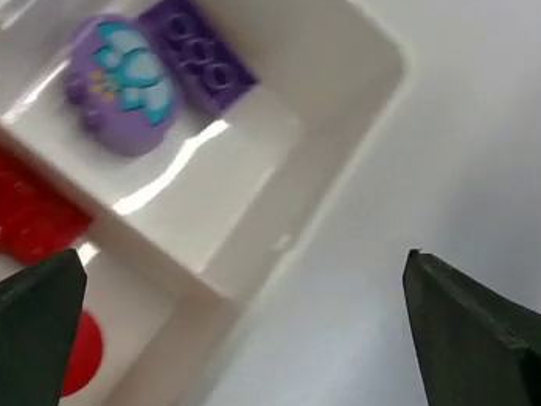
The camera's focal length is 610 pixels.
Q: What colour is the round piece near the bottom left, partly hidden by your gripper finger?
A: Red
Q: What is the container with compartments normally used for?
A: Sorting and holding small items
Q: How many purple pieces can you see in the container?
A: Two
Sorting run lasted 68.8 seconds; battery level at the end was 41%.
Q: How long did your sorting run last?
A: 68.8 seconds
Q: Is point (58, 28) at a shallower depth than the small purple brick @ (199, 52)? Answer yes or no.
A: Yes.
